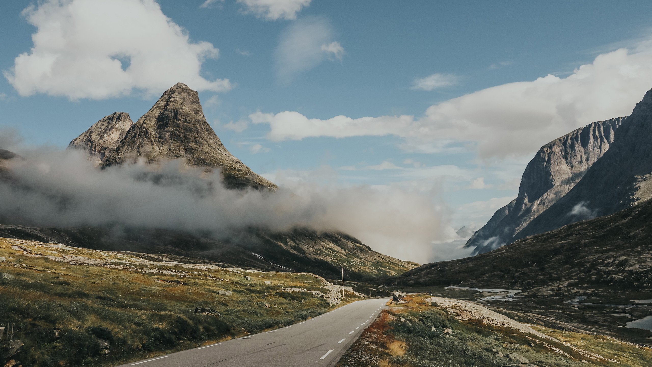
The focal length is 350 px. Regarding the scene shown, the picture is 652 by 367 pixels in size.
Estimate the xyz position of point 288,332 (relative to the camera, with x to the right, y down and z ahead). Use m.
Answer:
(-3.32, 13.33, 31.23)

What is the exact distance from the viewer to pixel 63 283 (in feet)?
137

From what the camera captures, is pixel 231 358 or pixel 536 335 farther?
pixel 536 335

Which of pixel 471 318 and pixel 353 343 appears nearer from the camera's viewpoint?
pixel 353 343

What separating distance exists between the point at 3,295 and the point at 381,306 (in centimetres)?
6430

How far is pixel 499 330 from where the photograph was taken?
50.7 metres

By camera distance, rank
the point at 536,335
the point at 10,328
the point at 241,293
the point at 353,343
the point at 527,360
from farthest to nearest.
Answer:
1. the point at 241,293
2. the point at 536,335
3. the point at 527,360
4. the point at 353,343
5. the point at 10,328

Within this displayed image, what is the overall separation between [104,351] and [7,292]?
7.24 meters

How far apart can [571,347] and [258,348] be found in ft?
168

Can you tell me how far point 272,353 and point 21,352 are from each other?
39.2ft

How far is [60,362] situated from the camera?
17172 mm

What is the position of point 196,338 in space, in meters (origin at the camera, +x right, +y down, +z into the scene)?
(-9.93, 11.88, 26.69)

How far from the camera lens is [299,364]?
58.3ft

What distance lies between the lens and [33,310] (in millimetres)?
19297

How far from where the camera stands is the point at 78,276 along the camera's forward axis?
5572 centimetres

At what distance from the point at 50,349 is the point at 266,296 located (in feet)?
165

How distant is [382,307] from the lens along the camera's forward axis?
69125mm

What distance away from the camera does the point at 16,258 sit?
74.5 m

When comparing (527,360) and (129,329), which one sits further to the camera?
(527,360)

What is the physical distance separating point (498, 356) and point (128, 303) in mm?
34737

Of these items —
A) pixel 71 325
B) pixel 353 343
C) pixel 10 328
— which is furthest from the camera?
pixel 353 343

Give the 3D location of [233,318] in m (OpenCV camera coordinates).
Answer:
(-10.08, 14.73, 38.03)

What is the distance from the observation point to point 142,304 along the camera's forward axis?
34375 millimetres
